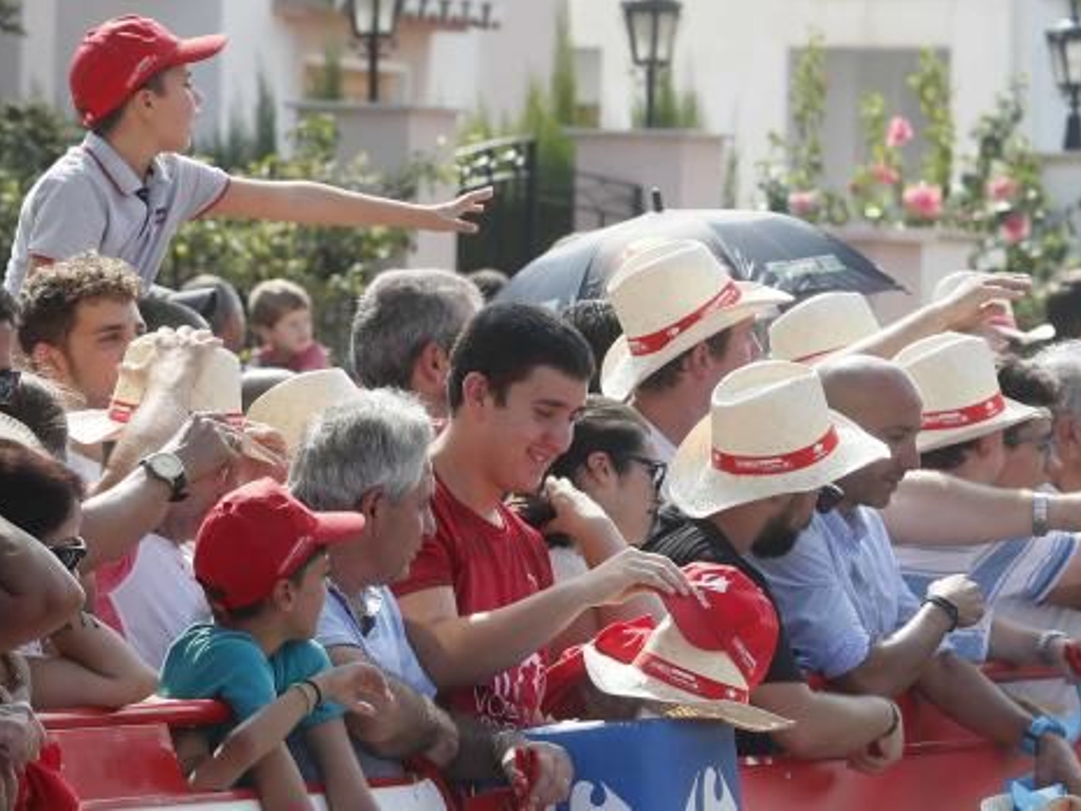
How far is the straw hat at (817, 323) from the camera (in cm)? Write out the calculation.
Endpoints: (768, 350), (874, 310)
Real span: about 28.3 cm
Span in the image = sqrt((874 - 768)^2 + (350 - 310)^2) = 113 px
Focal length: about 7000 px
Distance = focal length * real span / span in the image = 7000 * 28.3 / 113 = 1753.1 cm
